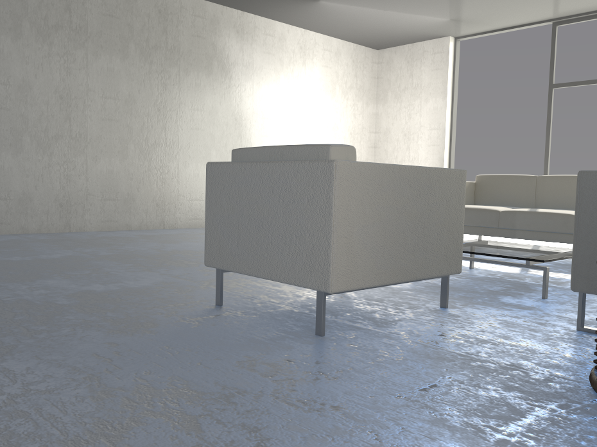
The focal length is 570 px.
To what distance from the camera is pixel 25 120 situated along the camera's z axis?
16.6ft

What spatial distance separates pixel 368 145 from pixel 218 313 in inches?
250

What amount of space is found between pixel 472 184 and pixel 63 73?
12.8ft

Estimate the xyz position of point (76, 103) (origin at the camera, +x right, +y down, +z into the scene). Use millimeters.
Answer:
(-2088, -1130, 5365)

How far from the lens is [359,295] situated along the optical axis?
2675 millimetres

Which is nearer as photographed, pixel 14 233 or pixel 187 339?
pixel 187 339

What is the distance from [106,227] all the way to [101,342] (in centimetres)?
409

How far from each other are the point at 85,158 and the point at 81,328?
3880 millimetres

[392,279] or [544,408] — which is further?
[392,279]

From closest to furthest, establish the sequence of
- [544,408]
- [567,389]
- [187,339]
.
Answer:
[544,408]
[567,389]
[187,339]

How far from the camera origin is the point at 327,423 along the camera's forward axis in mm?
1217

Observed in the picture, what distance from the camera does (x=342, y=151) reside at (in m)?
1.98

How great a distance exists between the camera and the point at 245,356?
1.68 metres

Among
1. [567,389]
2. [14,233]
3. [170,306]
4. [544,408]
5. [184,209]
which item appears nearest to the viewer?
[544,408]

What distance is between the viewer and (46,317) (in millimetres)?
2077

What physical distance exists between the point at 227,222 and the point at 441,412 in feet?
4.02

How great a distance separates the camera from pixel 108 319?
2067 mm

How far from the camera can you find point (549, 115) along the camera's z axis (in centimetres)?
663

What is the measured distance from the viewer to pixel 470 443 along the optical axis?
114cm

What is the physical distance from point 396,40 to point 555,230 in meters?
4.41

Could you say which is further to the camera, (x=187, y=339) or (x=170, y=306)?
(x=170, y=306)

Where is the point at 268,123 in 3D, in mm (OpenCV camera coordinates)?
(-372, -1223, 6957)

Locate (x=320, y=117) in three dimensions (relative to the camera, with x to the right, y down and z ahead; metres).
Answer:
(0.29, -1.40, 7.55)
